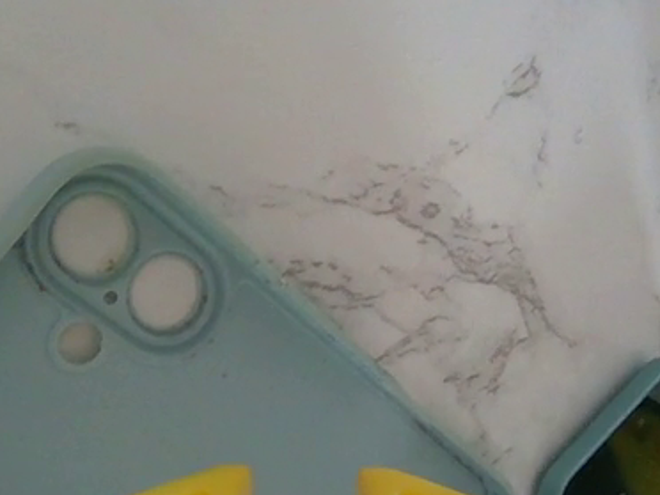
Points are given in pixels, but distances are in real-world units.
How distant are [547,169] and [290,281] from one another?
0.277ft

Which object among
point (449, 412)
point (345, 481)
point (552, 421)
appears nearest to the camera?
point (345, 481)

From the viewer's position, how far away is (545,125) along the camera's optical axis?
0.189 metres

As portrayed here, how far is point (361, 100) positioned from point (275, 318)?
0.051 metres

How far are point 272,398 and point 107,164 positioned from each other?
2.30 inches

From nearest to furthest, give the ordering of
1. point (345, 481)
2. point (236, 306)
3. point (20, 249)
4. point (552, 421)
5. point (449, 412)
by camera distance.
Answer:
point (20, 249)
point (236, 306)
point (345, 481)
point (449, 412)
point (552, 421)

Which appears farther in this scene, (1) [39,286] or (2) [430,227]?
(2) [430,227]

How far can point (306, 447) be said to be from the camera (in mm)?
151

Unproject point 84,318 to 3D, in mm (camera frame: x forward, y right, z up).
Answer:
(120, -43, -12)

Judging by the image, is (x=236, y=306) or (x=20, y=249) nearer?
(x=20, y=249)

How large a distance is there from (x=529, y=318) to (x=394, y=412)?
5.2 cm

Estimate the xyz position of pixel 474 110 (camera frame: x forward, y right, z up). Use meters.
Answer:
(0.173, 0.035, 0.033)

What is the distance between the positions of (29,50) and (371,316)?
0.295 ft

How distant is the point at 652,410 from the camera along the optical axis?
0.717ft

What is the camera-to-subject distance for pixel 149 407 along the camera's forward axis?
129mm

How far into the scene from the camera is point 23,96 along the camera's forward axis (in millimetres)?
114

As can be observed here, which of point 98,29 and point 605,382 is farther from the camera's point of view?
point 605,382

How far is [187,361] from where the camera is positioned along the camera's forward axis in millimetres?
132

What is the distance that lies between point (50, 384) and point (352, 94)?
85 mm

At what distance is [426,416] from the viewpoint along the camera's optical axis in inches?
6.72

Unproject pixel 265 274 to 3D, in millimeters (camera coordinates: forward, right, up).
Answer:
(139, -13, -5)

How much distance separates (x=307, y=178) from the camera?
14.7cm

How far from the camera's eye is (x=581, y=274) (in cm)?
20.4
